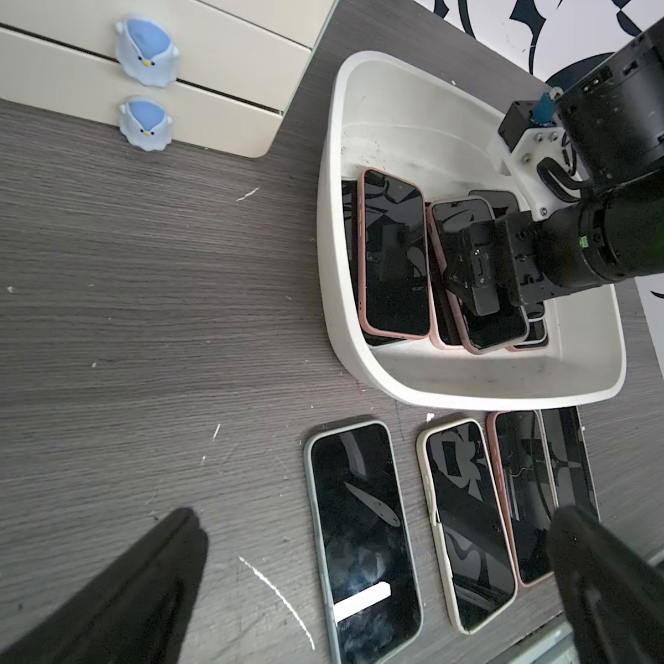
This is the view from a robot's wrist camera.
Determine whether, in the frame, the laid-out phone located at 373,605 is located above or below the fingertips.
below
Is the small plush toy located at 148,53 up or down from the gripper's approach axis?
up
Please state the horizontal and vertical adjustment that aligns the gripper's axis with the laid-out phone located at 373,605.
right: 3 mm, down: 203 mm
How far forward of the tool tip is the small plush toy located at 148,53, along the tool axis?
172 mm
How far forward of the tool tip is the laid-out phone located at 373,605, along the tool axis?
89 mm
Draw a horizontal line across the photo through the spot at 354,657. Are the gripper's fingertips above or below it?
above
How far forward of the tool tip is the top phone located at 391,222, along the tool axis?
286 mm
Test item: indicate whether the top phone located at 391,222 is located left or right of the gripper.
right
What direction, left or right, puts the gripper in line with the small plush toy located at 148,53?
left
